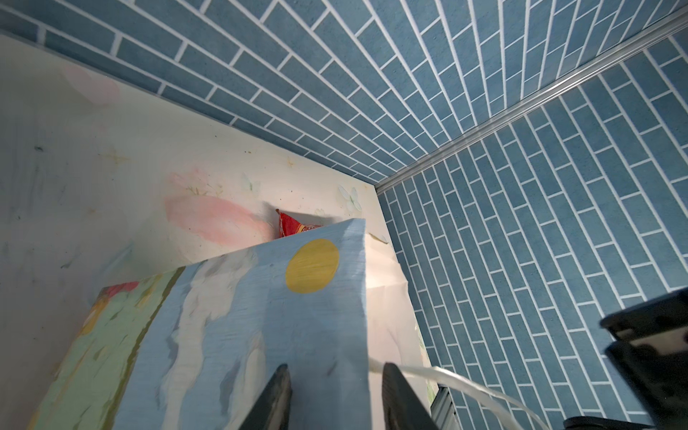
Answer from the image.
Please report the distance between the lens and the point at [258, 84]. Give it in inches. Digits only. Answer: 16.1
Between the point at [560, 237] and the point at [521, 260], what's the distance, in inches? Digits only. Answer: 4.3
whats closer to the camera the point at [509, 350] or the point at [393, 82] Answer: point at [393, 82]
